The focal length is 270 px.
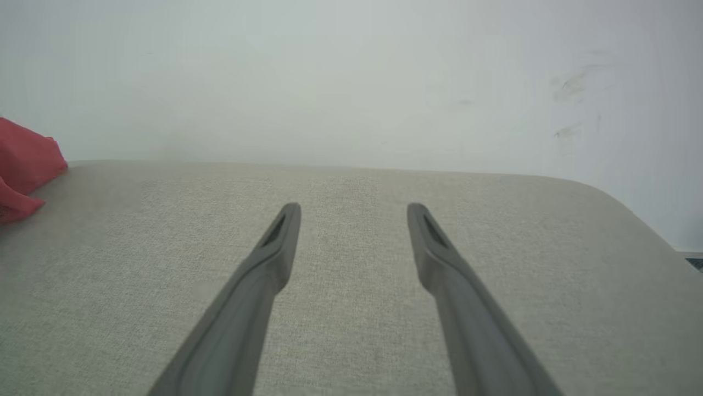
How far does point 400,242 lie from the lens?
0.909 feet

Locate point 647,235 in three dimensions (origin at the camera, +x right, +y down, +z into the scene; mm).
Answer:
(357, 49, 302)

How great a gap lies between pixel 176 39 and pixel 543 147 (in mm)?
758

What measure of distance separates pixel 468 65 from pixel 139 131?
2.390ft

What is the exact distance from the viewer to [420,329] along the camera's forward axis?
0.204m

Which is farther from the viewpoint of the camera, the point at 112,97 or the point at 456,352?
the point at 112,97

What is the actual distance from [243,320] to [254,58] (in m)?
0.554

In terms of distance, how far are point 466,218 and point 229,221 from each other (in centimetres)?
27.3

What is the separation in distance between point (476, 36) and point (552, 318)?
446mm

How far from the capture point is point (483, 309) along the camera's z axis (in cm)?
6.5

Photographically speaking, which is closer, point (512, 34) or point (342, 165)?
point (512, 34)

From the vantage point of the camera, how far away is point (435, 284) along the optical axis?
8.2cm

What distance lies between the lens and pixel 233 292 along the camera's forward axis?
0.069 metres

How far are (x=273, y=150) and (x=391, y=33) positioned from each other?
0.339 meters

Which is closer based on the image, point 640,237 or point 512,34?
point 640,237

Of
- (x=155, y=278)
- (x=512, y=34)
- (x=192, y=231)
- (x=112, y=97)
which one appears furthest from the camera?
(x=112, y=97)

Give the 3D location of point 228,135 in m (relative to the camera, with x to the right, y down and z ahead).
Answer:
(-0.272, -0.134, 0.602)

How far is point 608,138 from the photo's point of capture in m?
0.511

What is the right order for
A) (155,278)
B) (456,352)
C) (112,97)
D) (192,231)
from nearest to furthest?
(456,352), (155,278), (192,231), (112,97)

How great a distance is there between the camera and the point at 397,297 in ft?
0.739

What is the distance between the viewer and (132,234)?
0.293 meters

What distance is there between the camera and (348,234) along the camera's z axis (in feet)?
0.945

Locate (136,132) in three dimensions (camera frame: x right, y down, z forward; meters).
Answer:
(-0.506, -0.148, 0.626)
